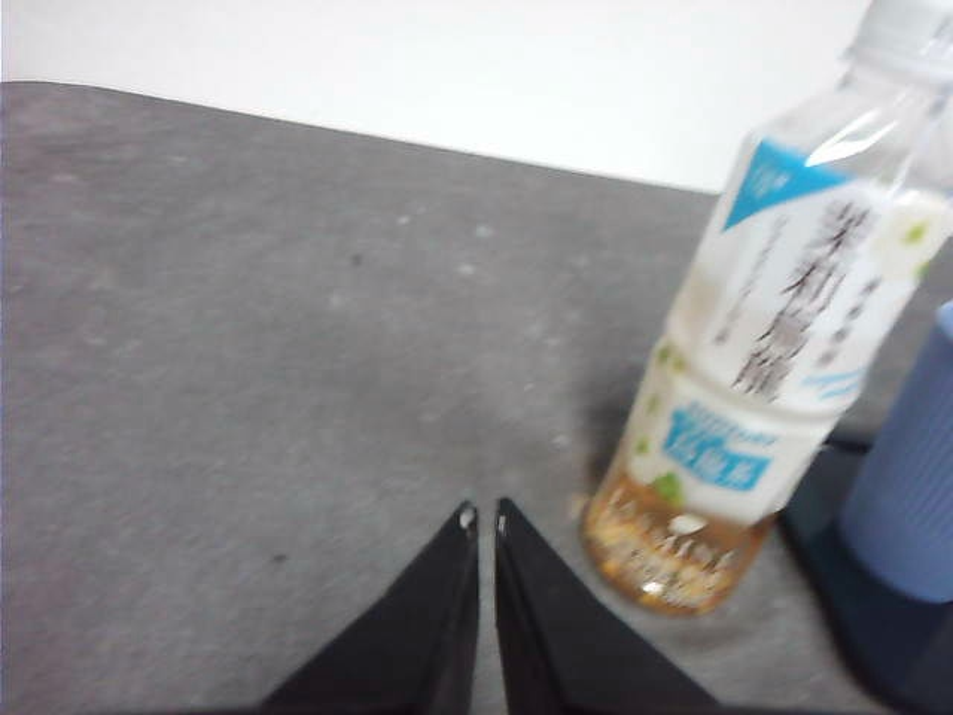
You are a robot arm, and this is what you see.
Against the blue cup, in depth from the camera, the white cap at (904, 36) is closer.
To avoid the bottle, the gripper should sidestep left.
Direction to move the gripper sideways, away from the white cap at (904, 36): left.
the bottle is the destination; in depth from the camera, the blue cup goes closer
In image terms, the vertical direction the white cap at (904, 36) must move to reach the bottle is down.
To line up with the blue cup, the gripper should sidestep right.
